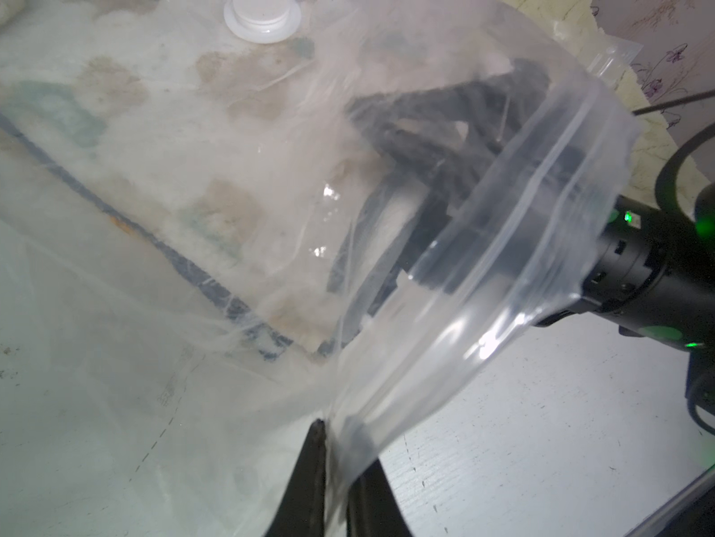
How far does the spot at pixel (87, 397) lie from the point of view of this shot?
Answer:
Around 20.5 centimetres.
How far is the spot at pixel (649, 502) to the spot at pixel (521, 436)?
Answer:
Around 13.5 centimetres.
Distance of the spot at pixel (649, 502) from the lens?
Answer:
Around 29.4 centimetres.
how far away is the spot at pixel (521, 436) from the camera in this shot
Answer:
Around 28.1 centimetres.
